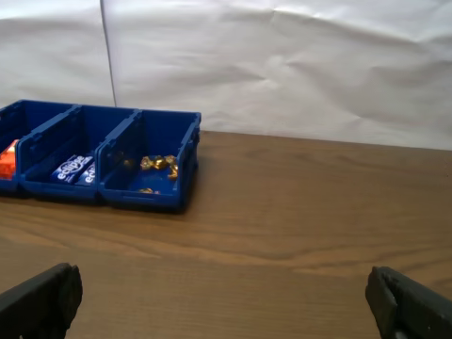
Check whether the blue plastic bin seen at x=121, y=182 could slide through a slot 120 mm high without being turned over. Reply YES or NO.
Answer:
YES
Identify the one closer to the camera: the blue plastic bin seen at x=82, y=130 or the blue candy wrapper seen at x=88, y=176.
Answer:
blue candy wrapper
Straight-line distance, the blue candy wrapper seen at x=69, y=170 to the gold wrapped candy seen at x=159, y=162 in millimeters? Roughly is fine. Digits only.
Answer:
124
